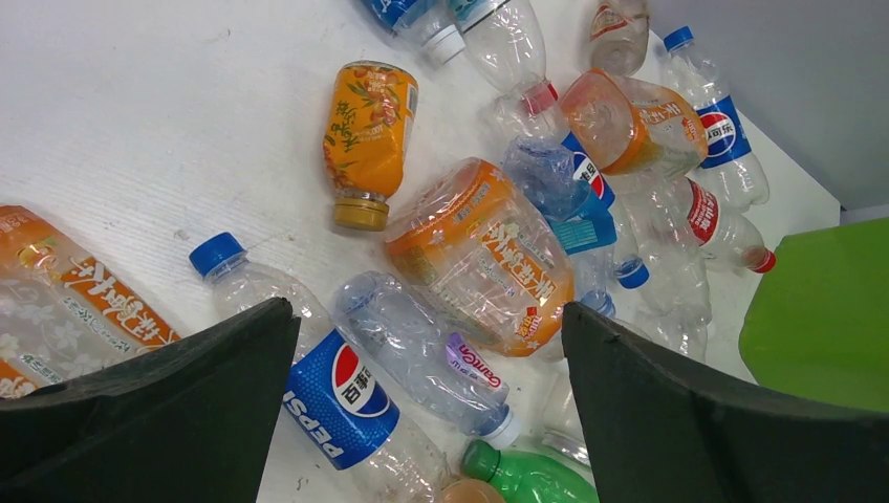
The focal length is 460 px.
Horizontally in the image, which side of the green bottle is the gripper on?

left

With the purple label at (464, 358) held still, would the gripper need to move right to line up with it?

Yes

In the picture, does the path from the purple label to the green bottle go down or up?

down

